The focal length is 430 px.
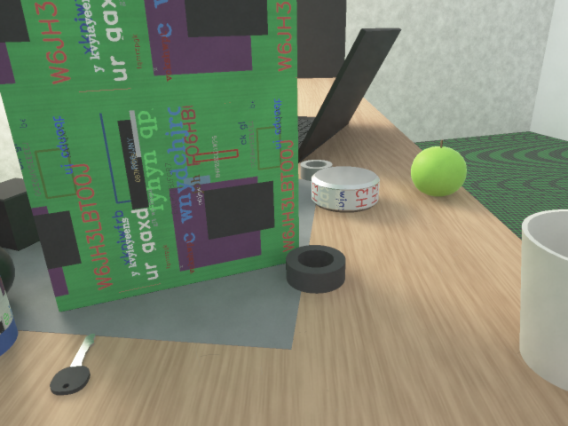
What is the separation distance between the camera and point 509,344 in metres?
0.30

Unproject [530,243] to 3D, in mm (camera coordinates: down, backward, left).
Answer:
(18, -252, -143)

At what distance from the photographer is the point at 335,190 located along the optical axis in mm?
511

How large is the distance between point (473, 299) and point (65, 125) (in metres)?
0.34

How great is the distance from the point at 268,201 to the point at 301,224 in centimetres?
11.9

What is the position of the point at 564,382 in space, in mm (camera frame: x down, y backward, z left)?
(101, -260, -168)

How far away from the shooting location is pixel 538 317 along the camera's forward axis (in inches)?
10.22

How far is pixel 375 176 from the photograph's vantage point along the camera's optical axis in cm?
53.8

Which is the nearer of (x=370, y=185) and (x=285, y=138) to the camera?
(x=285, y=138)

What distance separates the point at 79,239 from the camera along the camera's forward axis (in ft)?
1.09

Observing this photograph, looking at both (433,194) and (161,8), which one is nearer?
(161,8)

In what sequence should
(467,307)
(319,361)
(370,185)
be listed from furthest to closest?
(370,185)
(467,307)
(319,361)

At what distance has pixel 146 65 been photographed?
1.005 ft

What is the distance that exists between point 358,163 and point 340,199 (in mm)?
218

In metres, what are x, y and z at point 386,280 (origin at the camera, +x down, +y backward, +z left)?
(0.059, -0.381, -0.090)

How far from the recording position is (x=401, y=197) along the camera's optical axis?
1.859 feet

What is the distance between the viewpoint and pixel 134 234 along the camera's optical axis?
1.137 feet

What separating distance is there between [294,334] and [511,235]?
0.915ft

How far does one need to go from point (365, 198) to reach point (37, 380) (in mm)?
370

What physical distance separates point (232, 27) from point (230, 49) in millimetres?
15

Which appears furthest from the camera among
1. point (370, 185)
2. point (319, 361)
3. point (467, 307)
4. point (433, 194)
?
point (433, 194)

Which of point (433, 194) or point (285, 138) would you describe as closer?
point (285, 138)

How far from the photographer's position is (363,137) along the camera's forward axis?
888mm
